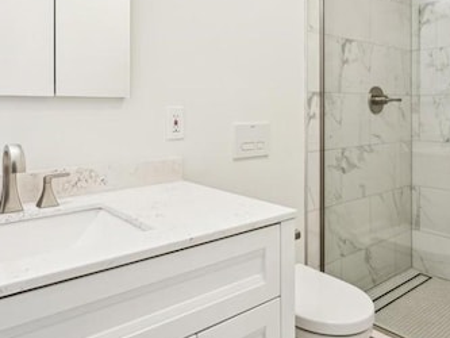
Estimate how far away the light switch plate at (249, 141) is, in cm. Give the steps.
Opposite edges: (251, 122), (251, 158)
Real span ≈ 15.3 cm
Apparent span = 158 - 122 = 36 px
Focal length ≈ 400 px
Depth = focal length × real span / apparent span = 400 × 15.3 / 36 = 170.0 cm
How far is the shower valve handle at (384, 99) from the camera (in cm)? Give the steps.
Opposite edges: (367, 100), (401, 100)
Real span ≈ 17.6 cm
Apparent span = 401 - 367 = 34 px
Depth = focal length × real span / apparent span = 400 × 17.6 / 34 = 207.1 cm
